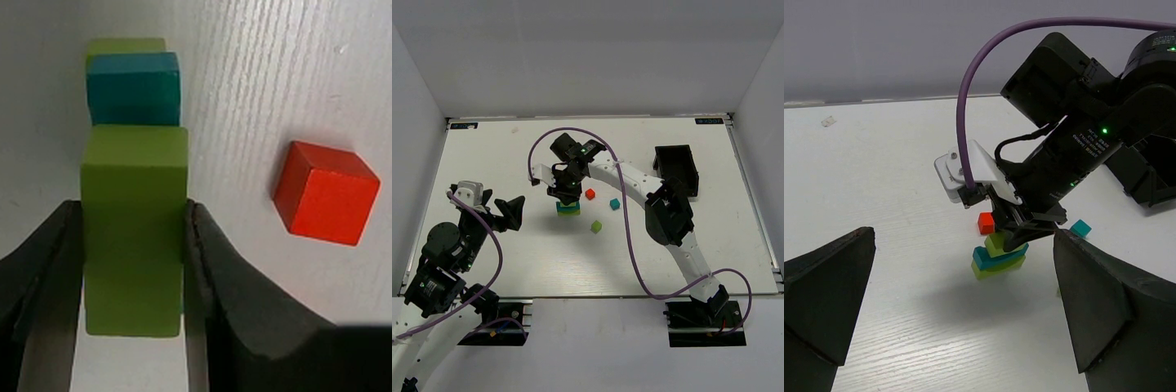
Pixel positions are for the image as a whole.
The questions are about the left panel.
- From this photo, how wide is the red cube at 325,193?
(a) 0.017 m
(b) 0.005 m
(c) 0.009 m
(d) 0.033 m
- (d)
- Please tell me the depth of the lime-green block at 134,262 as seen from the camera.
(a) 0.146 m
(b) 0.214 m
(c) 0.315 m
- (a)
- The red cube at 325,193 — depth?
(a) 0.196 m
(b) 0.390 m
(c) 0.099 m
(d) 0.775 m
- (a)
